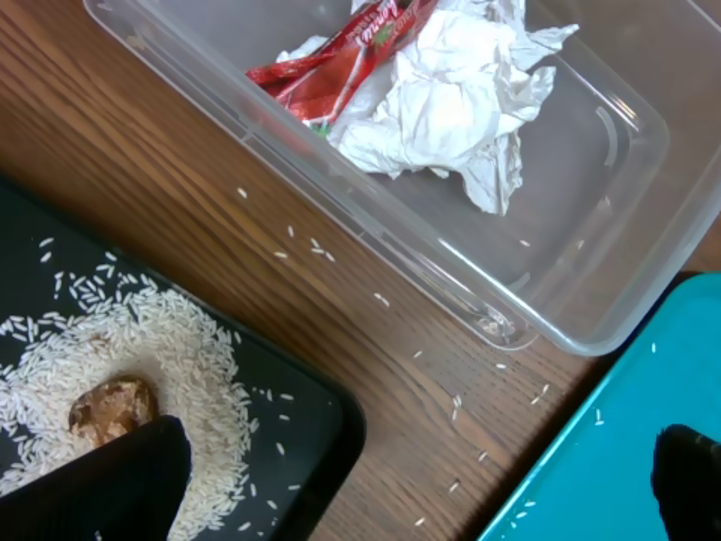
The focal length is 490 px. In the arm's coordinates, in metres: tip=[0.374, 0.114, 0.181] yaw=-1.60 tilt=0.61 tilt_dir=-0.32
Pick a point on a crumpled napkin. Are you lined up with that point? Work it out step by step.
Crumpled napkin: at (452, 105)
Going straight down, the gripper lands at: (356, 372)
Gap right in the image: about 0.042 m
Gap up in the image: about 0.139 m
Image right, in the arm's axes = (cos(yaw), sin(yaw)) = (cos(-1.60), sin(-1.60)) = (-0.029, -1.000)
Image up, in the arm's axes = (-sin(yaw), cos(yaw)) = (1.000, -0.029)
Move = gap right * image right + gap up * image up = 0.042 * (-0.029, -1.000) + 0.139 * (1.000, -0.029) = (0.138, -0.046) m
Goal = tip + move = (0.374, 0.114) + (0.138, -0.046) = (0.512, 0.068) m
Length of the move = sqrt(0.138^2 + (-0.046)^2) = 0.145 m
Lined up (within 0.02 m)? 0.145 >= 0.02, so no
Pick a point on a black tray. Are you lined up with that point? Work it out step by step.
Black tray: at (272, 451)
Going straight down, the gripper lands at: (356, 372)
Gap right in the image: about -0.044 m
Gap up in the image: about -0.042 m
Image right, in the arm's axes = (cos(yaw), sin(yaw)) = (cos(-1.60), sin(-1.60)) = (-0.029, -1.000)
Image up, in the arm's axes = (-sin(yaw), cos(yaw)) = (1.000, -0.029)
Move = gap right * image right + gap up * image up = -0.044 * (-0.029, -1.000) + (-0.042) * (1.000, -0.029) = (-0.041, 0.045) m
Goal = tip + move = (0.374, 0.114) + (-0.041, 0.045) = (0.333, 0.159) m
Length of the move = sqrt((-0.041)^2 + 0.045^2) = 0.061 m
Lined up (within 0.02 m)? 0.061 >= 0.02, so no
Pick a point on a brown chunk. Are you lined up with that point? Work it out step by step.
Brown chunk: at (110, 406)
Going straight down, the gripper lands at: (356, 372)
Gap right in the image: about -0.122 m
Gap up in the image: about -0.017 m
Image right, in the arm's axes = (cos(yaw), sin(yaw)) = (cos(-1.60), sin(-1.60)) = (-0.029, -1.000)
Image up, in the arm's axes = (-sin(yaw), cos(yaw)) = (1.000, -0.029)
Move = gap right * image right + gap up * image up = -0.122 * (-0.029, -1.000) + (-0.017) * (1.000, -0.029) = (-0.013, 0.122) m
Goal = tip + move = (0.374, 0.114) + (-0.013, 0.122) = (0.361, 0.236) m
Length of the move = sqrt((-0.013)^2 + 0.122^2) = 0.123 m
Lined up (within 0.02 m)? 0.123 >= 0.02, so no
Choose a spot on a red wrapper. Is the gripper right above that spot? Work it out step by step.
Red wrapper: at (340, 60)
Going straight down, the gripper lands at: (356, 372)
Gap right in the image: about -0.017 m
Gap up in the image: about 0.155 m
Image right, in the arm's axes = (cos(yaw), sin(yaw)) = (cos(-1.60), sin(-1.60)) = (-0.029, -1.000)
Image up, in the arm's axes = (-sin(yaw), cos(yaw)) = (1.000, -0.029)
Move = gap right * image right + gap up * image up = -0.017 * (-0.029, -1.000) + 0.155 * (1.000, -0.029) = (0.155, 0.013) m
Goal = tip + move = (0.374, 0.114) + (0.155, 0.013) = (0.529, 0.127) m
Length of the move = sqrt(0.155^2 + 0.013^2) = 0.156 m
Lined up (within 0.02 m)? 0.156 >= 0.02, so no
